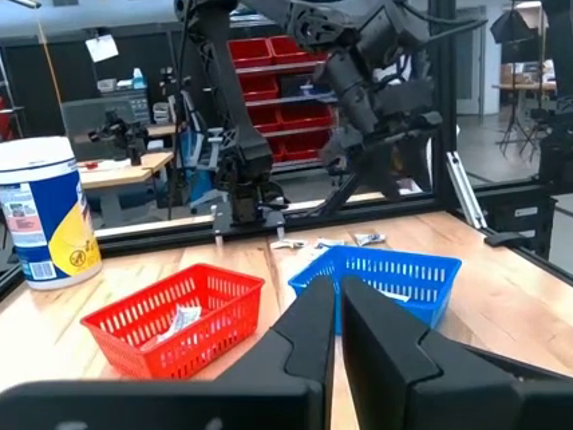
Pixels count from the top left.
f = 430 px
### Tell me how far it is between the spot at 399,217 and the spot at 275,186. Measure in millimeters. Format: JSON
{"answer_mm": 230}

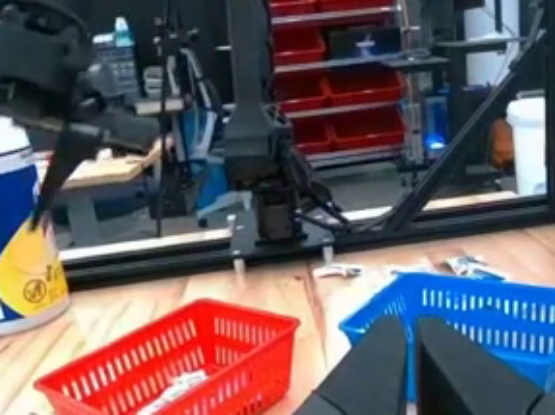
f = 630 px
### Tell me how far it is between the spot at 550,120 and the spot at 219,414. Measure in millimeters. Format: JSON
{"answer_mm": 564}

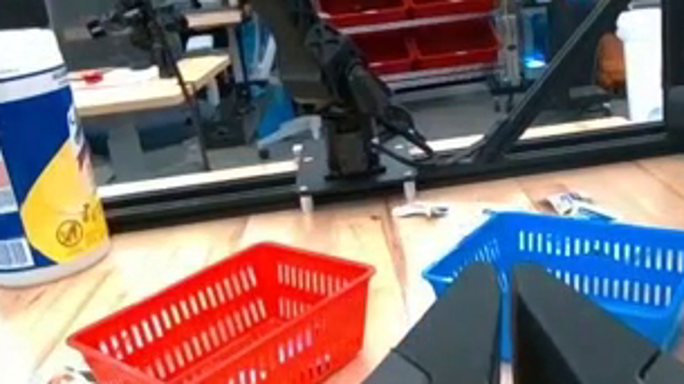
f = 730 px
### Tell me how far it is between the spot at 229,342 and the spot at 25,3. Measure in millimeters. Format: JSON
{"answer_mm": 3352}

